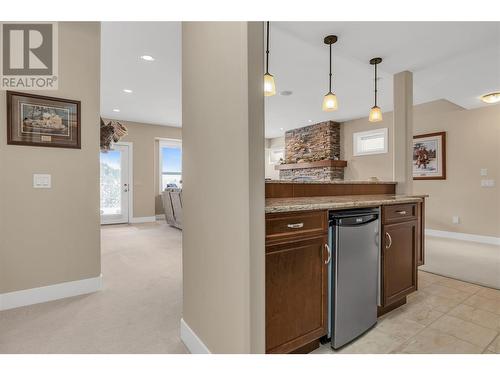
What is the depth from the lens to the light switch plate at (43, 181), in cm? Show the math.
Opposite edges: (32, 181), (51, 181)
True size across the line of sight ≈ 16.7 cm
Size in the image = 51 - 32 = 19 px
Focal length ≈ 260 px
Distance from the camera = focal length · true size / size in the image = 260 · 16.7 / 19 = 228.5 cm
